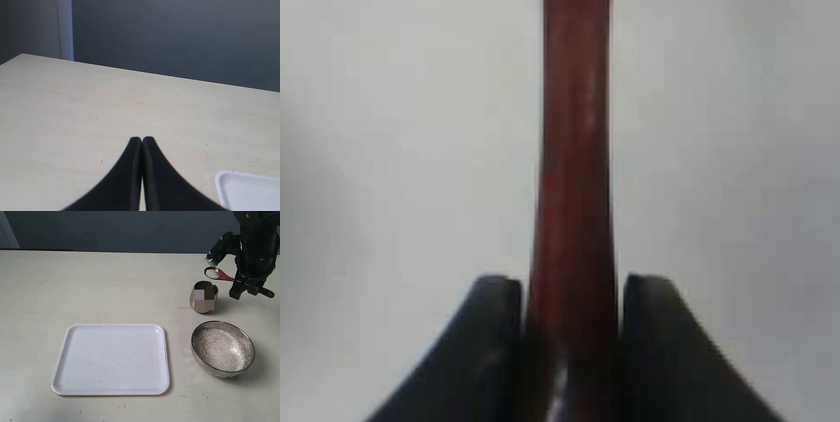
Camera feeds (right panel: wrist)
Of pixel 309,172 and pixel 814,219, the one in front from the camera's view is pixel 309,172.
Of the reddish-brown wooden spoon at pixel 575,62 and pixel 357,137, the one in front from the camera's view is the reddish-brown wooden spoon at pixel 575,62.
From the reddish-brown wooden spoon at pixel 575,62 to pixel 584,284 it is 2.6 centimetres.
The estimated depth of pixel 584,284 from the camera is 10.3 centimetres.
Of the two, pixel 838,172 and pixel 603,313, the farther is pixel 838,172.
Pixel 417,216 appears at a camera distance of 26.7 centimetres.
